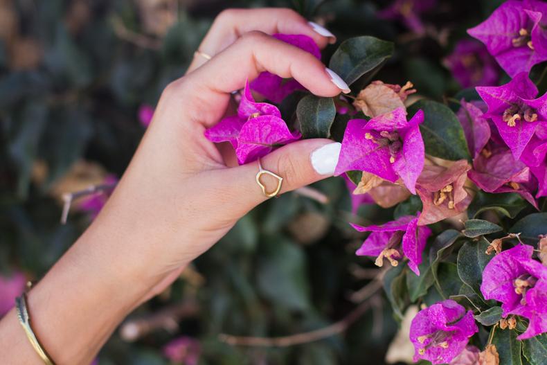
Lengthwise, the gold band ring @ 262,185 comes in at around 19 mm.
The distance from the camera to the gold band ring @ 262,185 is 398 mm.
